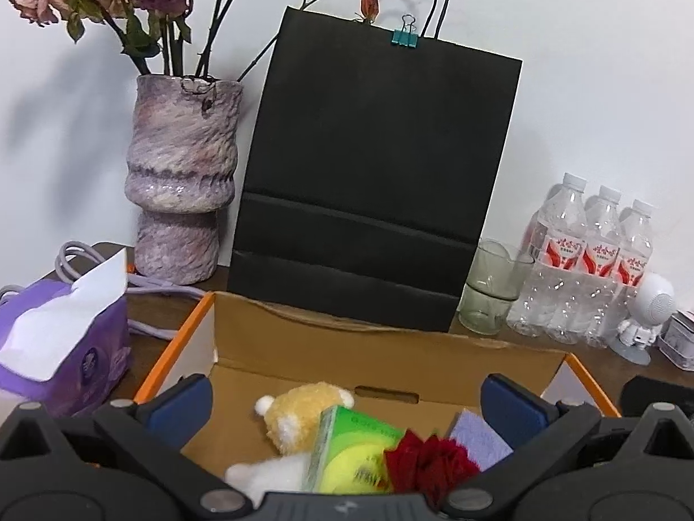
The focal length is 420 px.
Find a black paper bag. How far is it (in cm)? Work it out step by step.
Pixel: (373, 176)
Edges: (250, 147), (489, 202)
Size in pixels = √((489 − 250)² + (202 − 147)²) = 245 px
Physical size ≈ 25.2 cm
Distance = focal length × physical size / size in pixels = 420 × 25.2 / 245 = 43.2 cm
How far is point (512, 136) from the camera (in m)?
0.505
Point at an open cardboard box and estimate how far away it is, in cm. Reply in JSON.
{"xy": [396, 346], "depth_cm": 35.0}
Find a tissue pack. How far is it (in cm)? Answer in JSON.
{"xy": [39, 346], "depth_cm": 20.0}
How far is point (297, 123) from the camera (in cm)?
40.5
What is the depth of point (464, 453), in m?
0.190
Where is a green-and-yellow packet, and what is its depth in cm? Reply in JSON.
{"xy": [350, 453], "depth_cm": 19.4}
